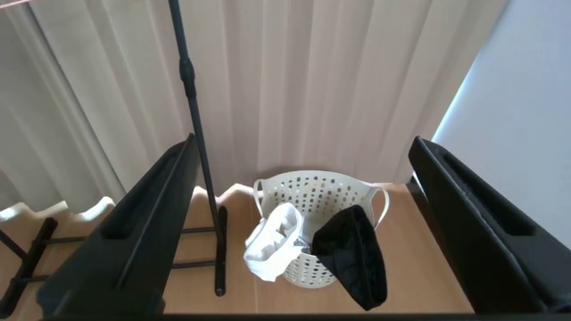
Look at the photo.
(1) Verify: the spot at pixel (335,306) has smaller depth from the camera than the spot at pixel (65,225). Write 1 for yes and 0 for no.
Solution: 1
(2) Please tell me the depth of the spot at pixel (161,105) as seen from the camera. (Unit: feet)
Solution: 3.5ft
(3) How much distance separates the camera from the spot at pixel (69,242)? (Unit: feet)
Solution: 4.0ft
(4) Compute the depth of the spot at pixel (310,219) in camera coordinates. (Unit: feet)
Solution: 4.3ft
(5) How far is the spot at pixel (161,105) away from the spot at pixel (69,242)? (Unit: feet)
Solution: 2.4ft
